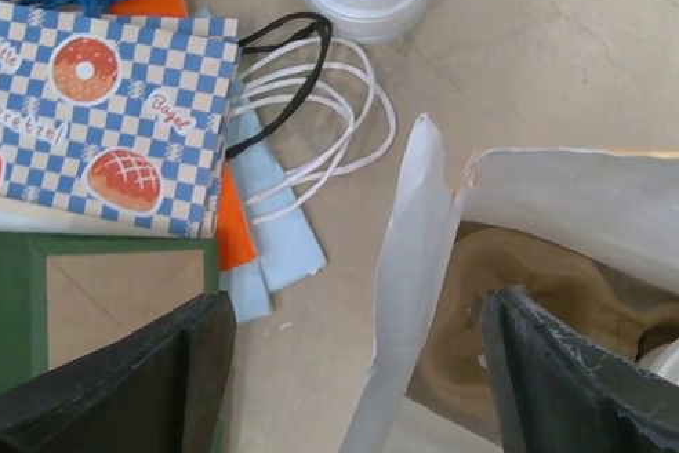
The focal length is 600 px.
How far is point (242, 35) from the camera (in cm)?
42.3
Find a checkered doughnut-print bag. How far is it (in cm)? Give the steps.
Position in the image: (31, 104)
Opposite edges: (18, 198), (58, 13)
Size in the image = √((58 − 18)² + (198 − 13)²) = 189 px
True size ≈ 12.6 cm
Depth = focal length × true size ÷ size in the image = 600 × 12.6 ÷ 189 = 40.0 cm
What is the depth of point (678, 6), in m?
0.398
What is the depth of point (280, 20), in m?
0.399
